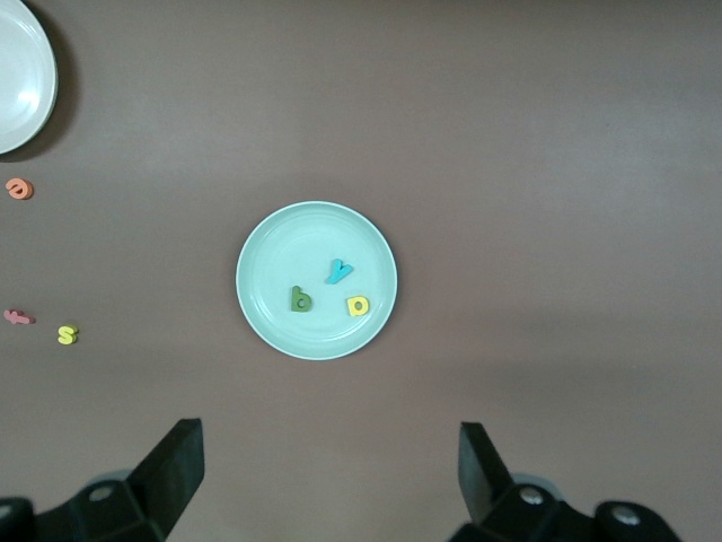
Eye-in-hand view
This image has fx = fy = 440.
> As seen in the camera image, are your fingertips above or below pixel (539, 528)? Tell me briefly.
In the camera image, the fingertips are above pixel (539, 528).
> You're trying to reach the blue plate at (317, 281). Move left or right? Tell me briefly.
Left, that's it.
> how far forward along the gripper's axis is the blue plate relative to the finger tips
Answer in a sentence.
It's 40 centimetres.
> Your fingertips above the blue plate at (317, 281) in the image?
No.
